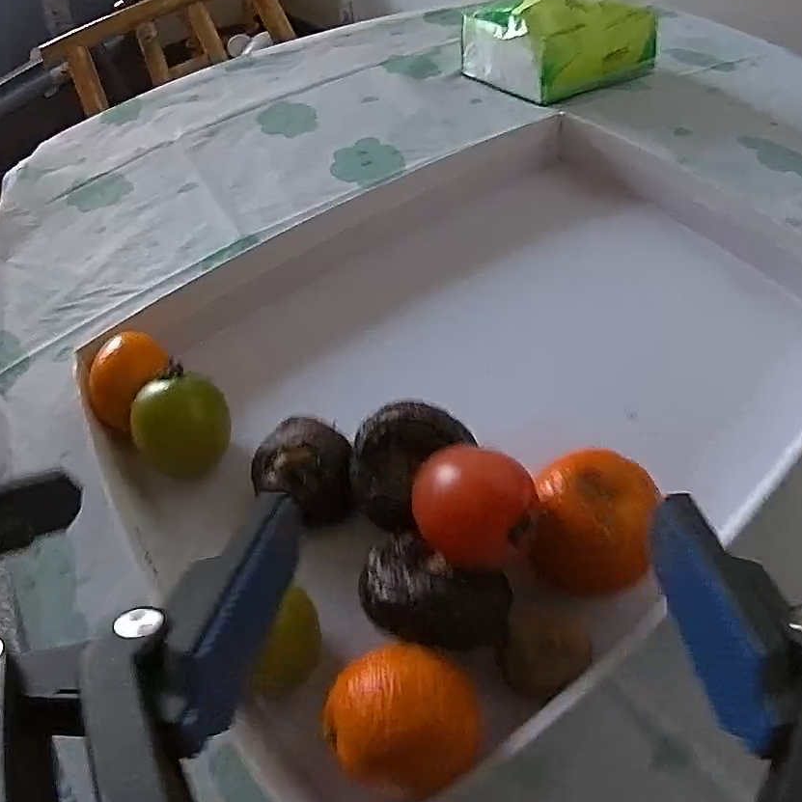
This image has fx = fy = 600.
What 3D move in camera directions (left/right, up/down, forward/back) takes the orange at (594, 519) to the position of the dark fruit at (434, 594)? Answer in metres.
Answer:
0.040 m to the left / 0.015 m down / 0.013 m back
Along the horizontal axis of the image, is the orange at (594, 519) left or right of the red tomato at (473, 505)?
Answer:
Right
Does the red tomato at (473, 505) have a width larger than 0.02 m?
Answer:
Yes
